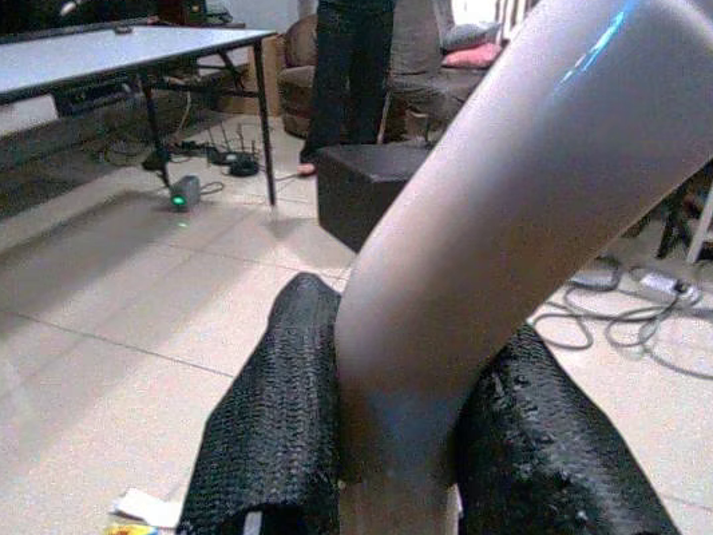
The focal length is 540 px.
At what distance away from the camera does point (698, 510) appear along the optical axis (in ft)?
3.022

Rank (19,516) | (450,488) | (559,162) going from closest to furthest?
(559,162)
(450,488)
(19,516)

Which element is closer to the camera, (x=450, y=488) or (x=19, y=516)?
(x=450, y=488)

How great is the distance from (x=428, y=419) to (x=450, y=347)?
0.47 inches

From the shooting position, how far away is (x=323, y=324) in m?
0.079

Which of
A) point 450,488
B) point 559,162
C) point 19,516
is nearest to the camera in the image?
point 559,162

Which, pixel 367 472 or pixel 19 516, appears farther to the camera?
pixel 19 516

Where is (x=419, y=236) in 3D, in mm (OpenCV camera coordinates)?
(7, -4, 65)

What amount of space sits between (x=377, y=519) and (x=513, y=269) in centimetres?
4.4

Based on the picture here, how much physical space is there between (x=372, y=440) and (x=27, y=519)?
1084mm

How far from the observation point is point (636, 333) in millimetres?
1331

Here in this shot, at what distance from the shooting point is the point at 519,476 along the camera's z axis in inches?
2.29

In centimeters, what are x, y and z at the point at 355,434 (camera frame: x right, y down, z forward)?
(0.0, 2.3, 7.5)

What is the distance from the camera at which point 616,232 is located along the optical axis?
0.065 m

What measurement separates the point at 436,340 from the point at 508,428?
0.013 m

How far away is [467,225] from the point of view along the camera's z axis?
0.202 ft

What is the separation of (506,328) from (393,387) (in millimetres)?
16

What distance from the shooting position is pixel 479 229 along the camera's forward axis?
6.1cm

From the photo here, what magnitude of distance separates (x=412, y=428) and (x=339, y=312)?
0.018 meters

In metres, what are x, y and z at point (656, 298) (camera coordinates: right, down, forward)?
(0.788, 0.083, 1.455)

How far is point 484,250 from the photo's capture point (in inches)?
2.42

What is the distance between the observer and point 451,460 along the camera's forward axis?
7.7 centimetres
